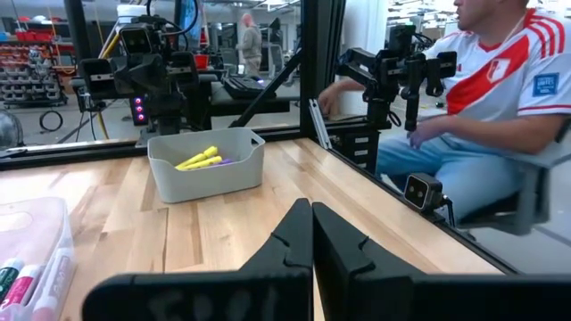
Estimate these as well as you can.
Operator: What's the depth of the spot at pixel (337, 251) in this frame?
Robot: 6.9 cm.
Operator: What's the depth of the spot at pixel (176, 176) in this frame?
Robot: 37.4 cm.
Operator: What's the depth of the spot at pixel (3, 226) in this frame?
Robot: 32.4 cm.
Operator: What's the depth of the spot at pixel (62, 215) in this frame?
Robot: 34.0 cm.
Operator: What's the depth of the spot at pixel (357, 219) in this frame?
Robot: 33.8 cm.
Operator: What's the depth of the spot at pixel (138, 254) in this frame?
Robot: 29.0 cm.
